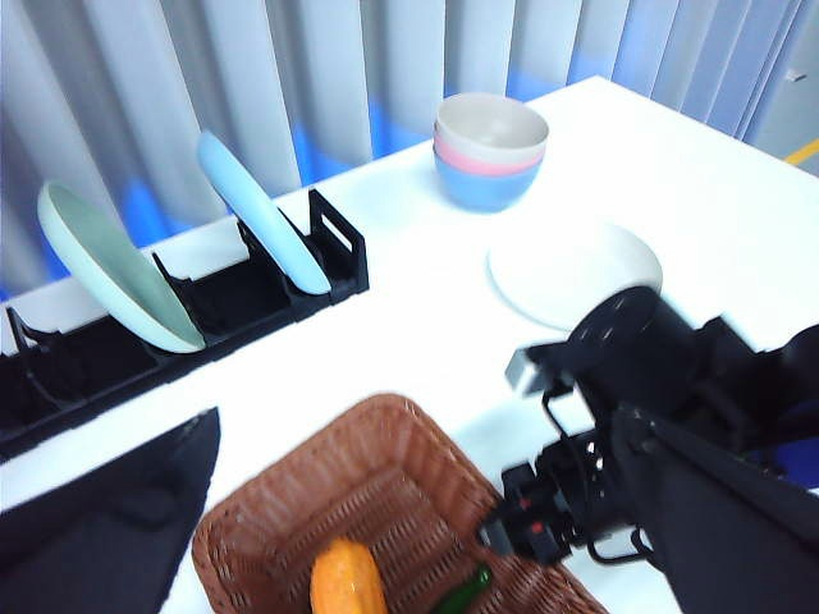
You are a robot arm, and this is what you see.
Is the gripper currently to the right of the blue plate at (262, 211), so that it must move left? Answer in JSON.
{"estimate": true}

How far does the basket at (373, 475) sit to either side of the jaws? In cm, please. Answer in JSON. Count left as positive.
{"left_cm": 4.1}

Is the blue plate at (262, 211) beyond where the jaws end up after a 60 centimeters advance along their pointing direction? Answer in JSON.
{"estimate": false}

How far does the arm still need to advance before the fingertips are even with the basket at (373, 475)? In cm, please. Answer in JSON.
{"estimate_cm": 31.2}

